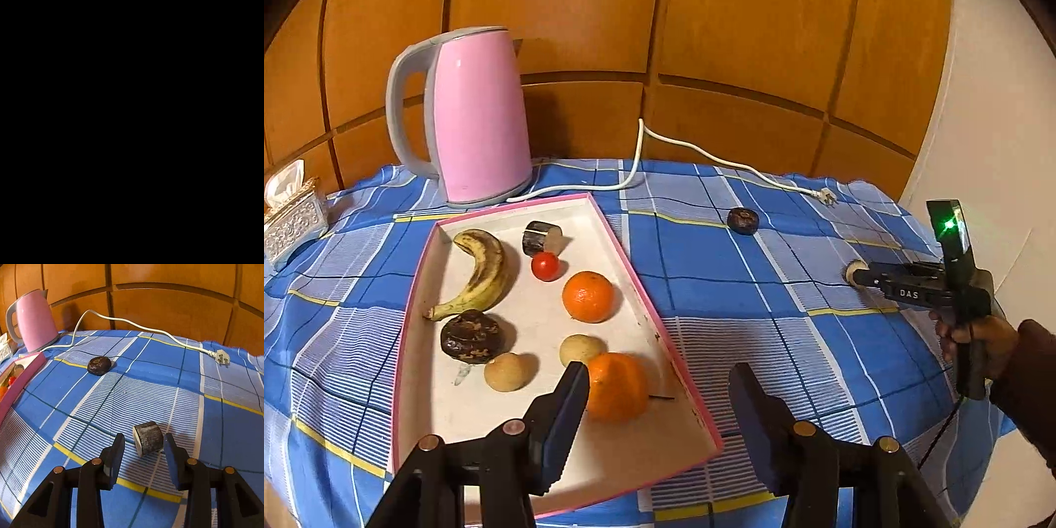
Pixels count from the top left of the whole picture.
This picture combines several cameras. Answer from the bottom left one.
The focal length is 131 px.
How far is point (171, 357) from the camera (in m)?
0.261
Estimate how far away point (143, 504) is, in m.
0.098
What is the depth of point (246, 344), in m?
0.282
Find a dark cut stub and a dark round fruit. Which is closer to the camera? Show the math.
Dark cut stub: at (149, 441), depth ≈ 11.9 cm
Dark round fruit: at (99, 365), depth ≈ 21.4 cm
Depths: 11.9 < 21.4
Closer to the camera: dark cut stub
